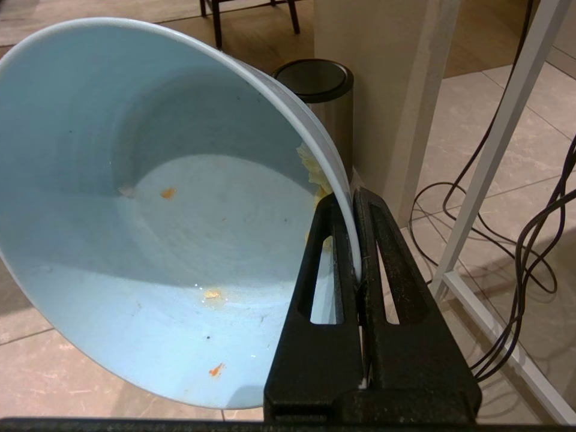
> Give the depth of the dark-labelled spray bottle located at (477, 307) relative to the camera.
I don't see any dark-labelled spray bottle in this image.
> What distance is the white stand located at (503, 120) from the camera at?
About 18.2 in.
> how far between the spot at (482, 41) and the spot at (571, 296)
About 52.4 in apart.
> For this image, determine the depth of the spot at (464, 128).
Estimated at 49.3 in.
